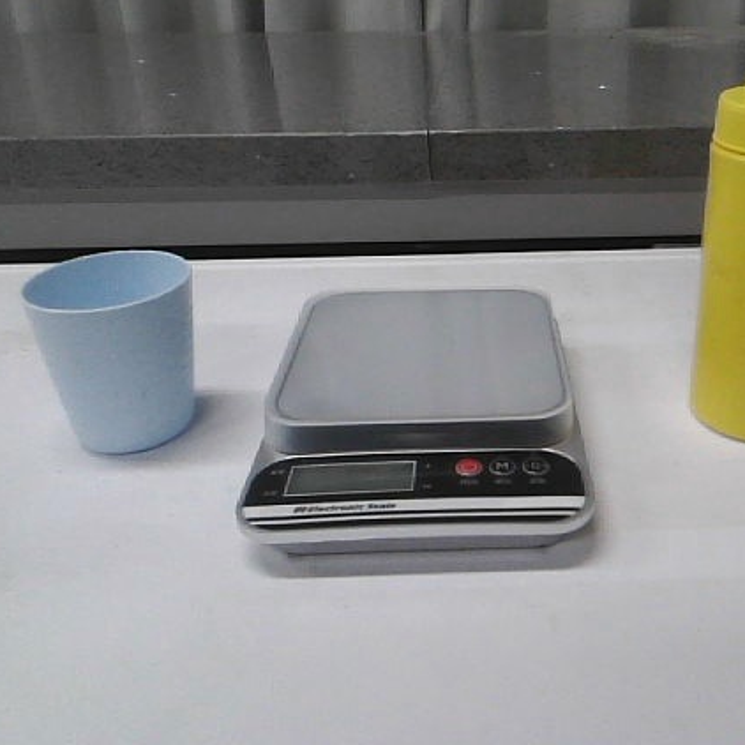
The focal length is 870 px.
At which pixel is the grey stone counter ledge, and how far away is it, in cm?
(304, 105), 124.3 cm
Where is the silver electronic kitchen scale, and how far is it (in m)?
(364, 452), 0.385 m
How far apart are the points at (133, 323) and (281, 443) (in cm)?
8.7
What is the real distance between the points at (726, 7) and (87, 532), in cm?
111.8
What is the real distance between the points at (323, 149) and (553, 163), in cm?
16.7
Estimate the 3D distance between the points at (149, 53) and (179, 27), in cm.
6.6
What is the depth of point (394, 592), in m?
0.337
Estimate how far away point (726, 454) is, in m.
0.419
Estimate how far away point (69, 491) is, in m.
0.399
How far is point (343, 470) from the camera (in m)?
0.380
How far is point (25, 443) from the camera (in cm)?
43.7
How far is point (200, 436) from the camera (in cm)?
44.2
